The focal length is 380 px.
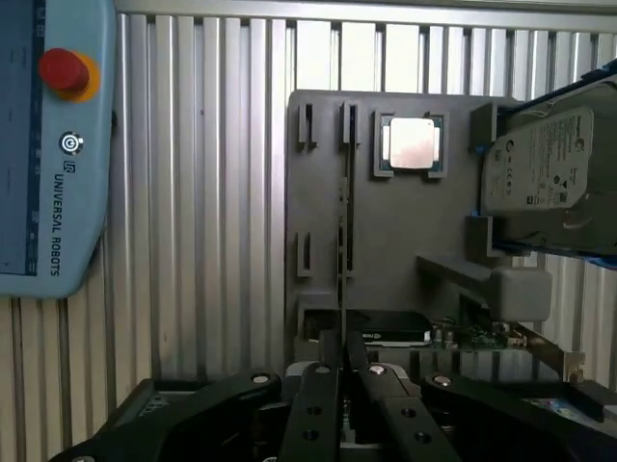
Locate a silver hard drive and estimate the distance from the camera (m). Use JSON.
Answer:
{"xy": [540, 165], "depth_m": 0.257}

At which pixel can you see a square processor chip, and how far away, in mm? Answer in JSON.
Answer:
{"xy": [412, 145], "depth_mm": 319}

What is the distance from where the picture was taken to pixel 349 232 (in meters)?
0.331

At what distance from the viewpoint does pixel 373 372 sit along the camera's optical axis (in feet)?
0.368

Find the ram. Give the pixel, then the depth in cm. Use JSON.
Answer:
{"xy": [341, 241], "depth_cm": 32.7}

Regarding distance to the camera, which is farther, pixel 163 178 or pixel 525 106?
pixel 163 178

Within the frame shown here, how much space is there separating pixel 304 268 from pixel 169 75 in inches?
8.08

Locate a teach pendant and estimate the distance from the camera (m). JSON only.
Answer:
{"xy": [48, 145], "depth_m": 0.284}

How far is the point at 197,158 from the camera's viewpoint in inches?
13.20

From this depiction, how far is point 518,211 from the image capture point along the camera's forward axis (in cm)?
28.1

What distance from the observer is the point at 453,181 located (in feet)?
1.104

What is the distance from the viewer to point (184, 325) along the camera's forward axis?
1.109 feet

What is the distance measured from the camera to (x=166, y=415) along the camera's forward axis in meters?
0.086

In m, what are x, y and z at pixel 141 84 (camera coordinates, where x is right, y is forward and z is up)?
(-0.145, 0.328, 0.132)

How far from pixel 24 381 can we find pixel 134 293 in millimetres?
123

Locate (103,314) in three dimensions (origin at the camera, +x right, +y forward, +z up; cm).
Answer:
(-18.0, 33.2, -7.0)

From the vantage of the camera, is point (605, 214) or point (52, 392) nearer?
point (605, 214)

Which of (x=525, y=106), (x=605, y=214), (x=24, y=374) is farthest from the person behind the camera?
(x=24, y=374)

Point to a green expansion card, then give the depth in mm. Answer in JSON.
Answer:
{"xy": [482, 337], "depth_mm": 280}

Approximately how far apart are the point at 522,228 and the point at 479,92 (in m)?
0.141

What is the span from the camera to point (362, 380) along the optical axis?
0.105 meters

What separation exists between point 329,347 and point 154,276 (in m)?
0.248

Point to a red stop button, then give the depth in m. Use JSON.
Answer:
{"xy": [64, 69], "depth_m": 0.264}
